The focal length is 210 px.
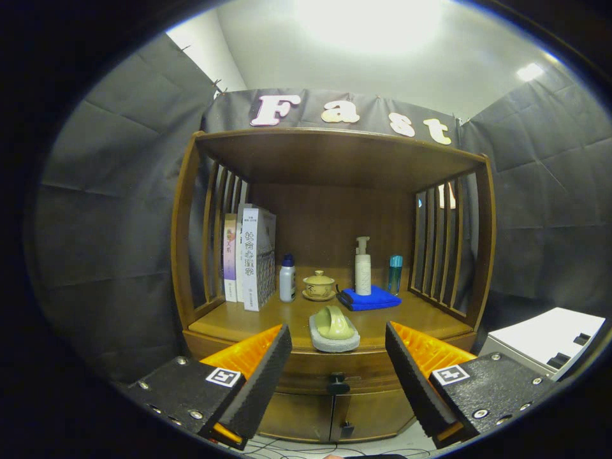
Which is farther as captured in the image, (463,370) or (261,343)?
(261,343)

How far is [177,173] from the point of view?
2.905 ft

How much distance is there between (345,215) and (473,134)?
4.170 feet

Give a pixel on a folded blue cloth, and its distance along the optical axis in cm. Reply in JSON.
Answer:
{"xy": [370, 299], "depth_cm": 46.2}

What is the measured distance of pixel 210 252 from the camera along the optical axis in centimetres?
42.2

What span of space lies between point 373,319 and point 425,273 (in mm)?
243

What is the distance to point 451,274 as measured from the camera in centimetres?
40.1

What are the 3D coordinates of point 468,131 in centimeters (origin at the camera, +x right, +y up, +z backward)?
(111.6, 84.3, -99.2)

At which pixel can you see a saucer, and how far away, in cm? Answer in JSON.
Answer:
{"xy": [319, 297], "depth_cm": 50.2}

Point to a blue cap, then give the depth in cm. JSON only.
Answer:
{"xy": [289, 260], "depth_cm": 50.3}

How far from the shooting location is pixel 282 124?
3.439 ft

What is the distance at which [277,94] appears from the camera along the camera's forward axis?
107.1 cm

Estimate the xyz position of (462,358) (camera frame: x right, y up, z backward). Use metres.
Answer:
(0.076, -0.075, -0.062)

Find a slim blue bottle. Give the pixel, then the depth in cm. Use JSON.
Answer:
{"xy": [394, 275], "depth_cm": 51.9}

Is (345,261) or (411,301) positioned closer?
(411,301)

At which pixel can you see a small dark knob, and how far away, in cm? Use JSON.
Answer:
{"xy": [338, 385], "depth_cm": 23.9}

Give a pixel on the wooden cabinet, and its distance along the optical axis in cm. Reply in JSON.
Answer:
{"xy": [330, 357], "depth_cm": 26.5}

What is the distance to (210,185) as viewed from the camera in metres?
0.41

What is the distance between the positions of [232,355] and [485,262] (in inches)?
15.90

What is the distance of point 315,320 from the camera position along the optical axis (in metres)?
0.33

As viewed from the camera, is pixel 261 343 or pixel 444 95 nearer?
pixel 261 343

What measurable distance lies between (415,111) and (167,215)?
164.3cm

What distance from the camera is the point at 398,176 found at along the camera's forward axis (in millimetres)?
466
